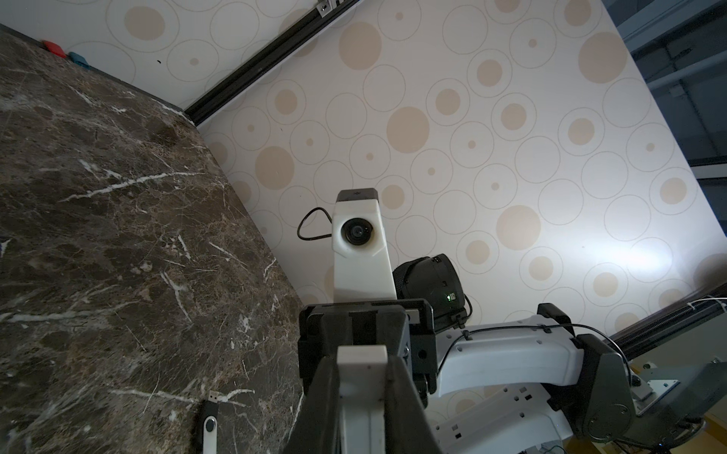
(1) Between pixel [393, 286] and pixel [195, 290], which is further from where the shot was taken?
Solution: Pixel [195, 290].
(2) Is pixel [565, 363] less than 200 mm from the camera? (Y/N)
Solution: N.
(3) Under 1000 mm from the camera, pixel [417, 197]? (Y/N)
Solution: Y.
